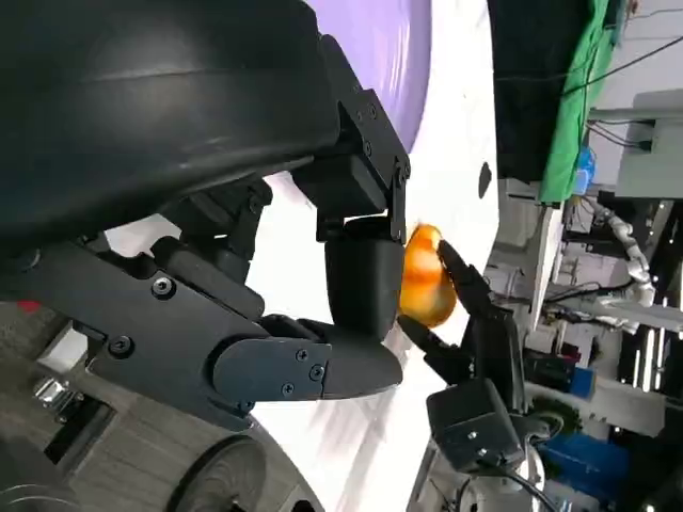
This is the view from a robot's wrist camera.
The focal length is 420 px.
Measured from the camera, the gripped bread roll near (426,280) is 39.4 centimetres away.
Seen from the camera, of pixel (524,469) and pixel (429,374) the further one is pixel (429,374).
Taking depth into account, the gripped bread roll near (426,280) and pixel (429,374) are 22.5 centimetres apart.
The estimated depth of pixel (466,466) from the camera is 30.5 centimetres.
